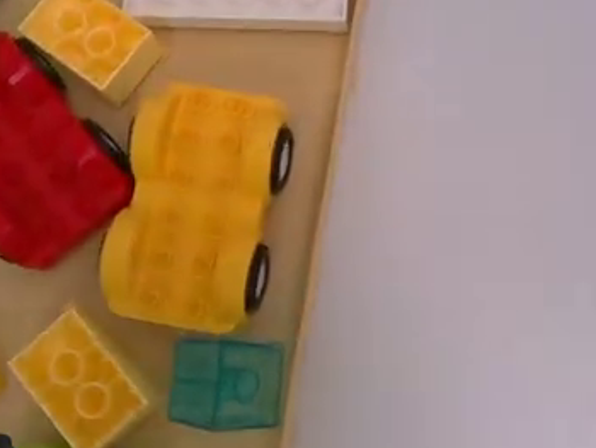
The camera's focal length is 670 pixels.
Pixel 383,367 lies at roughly 0.264 meters from the camera.
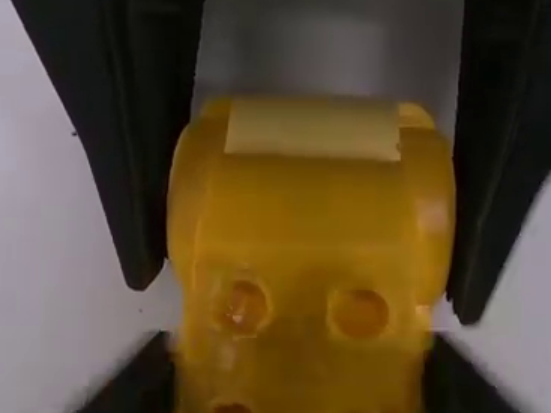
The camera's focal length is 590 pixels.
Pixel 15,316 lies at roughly 0.148 meters from the camera.
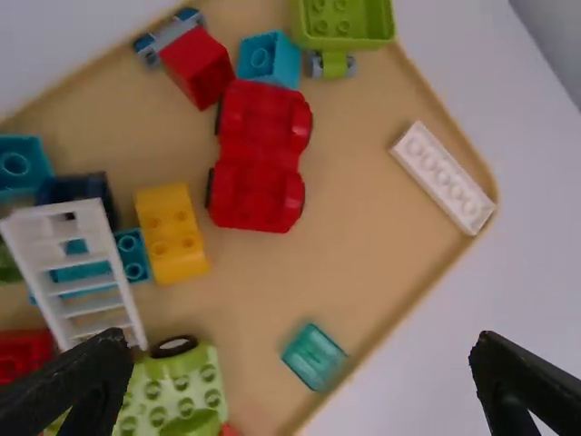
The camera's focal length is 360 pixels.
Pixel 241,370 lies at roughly 0.241 meters from the camera.
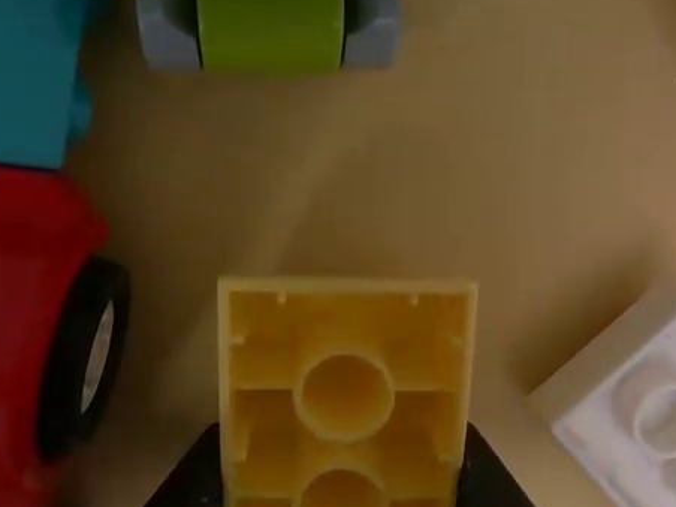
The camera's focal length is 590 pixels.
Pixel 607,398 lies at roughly 0.095 meters from the camera.
